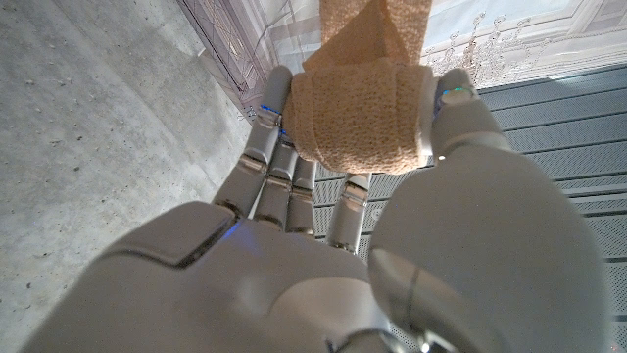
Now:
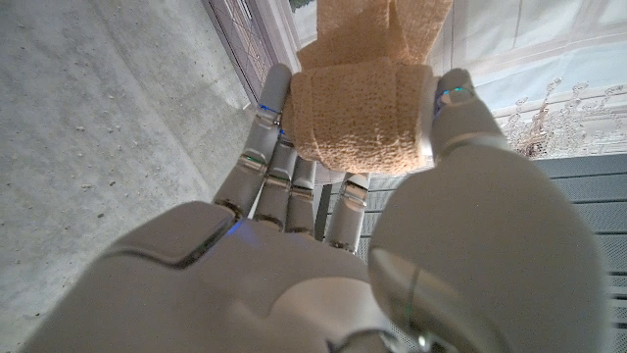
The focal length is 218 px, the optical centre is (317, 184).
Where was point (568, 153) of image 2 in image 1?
[492, 82]
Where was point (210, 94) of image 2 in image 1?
[159, 40]
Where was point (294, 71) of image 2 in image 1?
[247, 10]
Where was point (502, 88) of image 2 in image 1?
[438, 23]
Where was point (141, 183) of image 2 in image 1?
[108, 137]
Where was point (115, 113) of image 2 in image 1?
[61, 64]
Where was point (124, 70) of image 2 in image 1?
[58, 13]
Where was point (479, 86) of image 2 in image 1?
hidden
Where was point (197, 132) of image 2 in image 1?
[154, 83]
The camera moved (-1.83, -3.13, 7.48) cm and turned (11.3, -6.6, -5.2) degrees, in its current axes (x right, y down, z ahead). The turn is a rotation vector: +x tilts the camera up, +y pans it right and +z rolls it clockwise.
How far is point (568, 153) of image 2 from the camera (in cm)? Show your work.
In image 1: (492, 82)
Lens distortion: small, but non-square pixels can throw off triangulation
Depth by eye ≈ 55.2 cm
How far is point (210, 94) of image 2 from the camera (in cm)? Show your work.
In image 1: (159, 40)
Lens distortion: small, but non-square pixels can throw off triangulation
Depth by eye ≈ 67.1 cm
